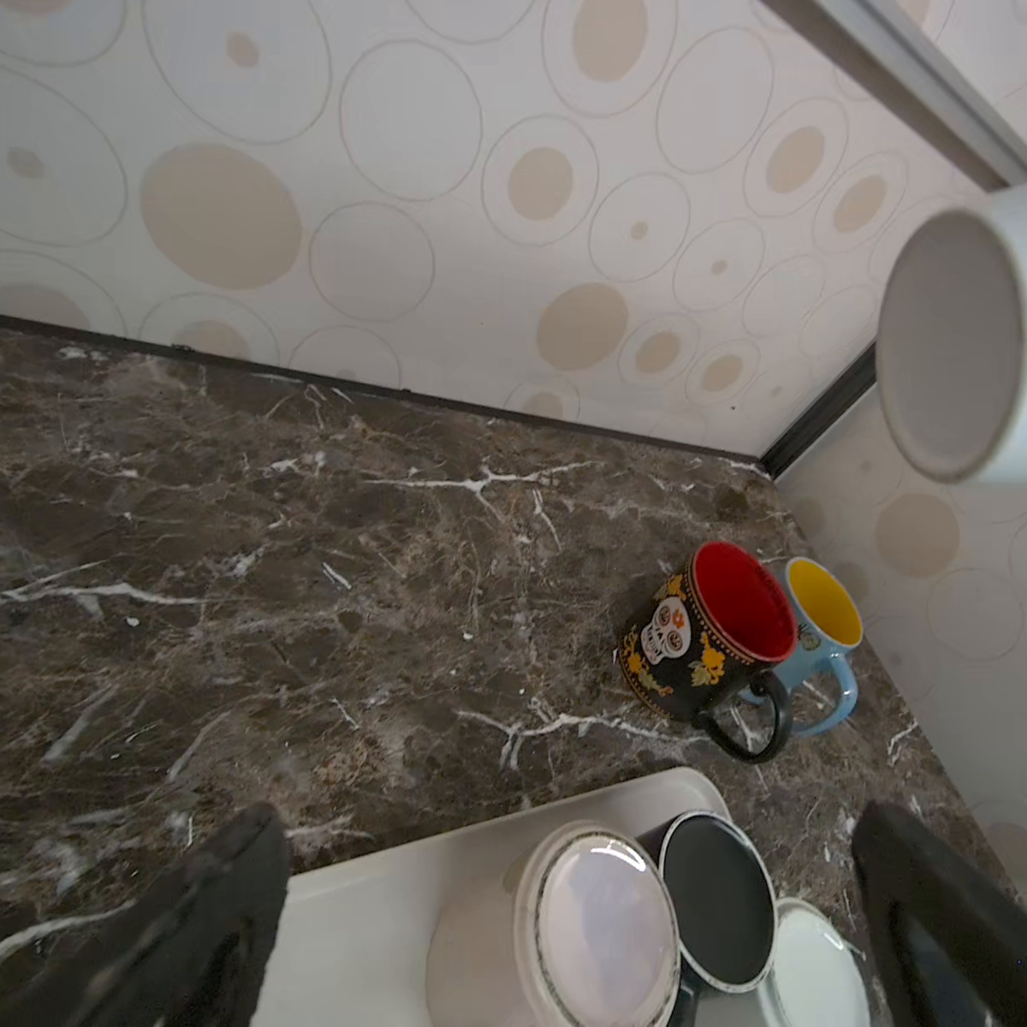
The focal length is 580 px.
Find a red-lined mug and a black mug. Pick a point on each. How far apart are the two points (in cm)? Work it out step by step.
Red-lined mug: at (703, 644), depth ≈ 43.0 cm
Black mug: at (703, 853), depth ≈ 31.7 cm
Difference in the image plane ≈ 8.9 cm
Depth difference = 43.0 - 31.7 = 11.3 cm
Distance = √(difference in the image plane² + depth difference²) = √(8.9² + 11.3²) = 14.4 cm
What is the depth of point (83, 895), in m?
0.261
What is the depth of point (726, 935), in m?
0.295
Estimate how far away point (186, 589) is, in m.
0.360
